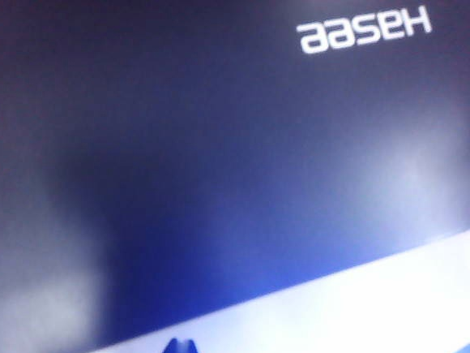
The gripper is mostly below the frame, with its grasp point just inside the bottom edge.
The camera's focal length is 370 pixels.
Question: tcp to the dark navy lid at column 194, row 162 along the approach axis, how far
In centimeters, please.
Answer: 3 cm.

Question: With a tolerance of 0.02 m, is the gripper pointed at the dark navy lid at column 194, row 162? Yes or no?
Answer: No.

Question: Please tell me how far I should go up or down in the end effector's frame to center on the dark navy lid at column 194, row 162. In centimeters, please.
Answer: Up 4 cm.

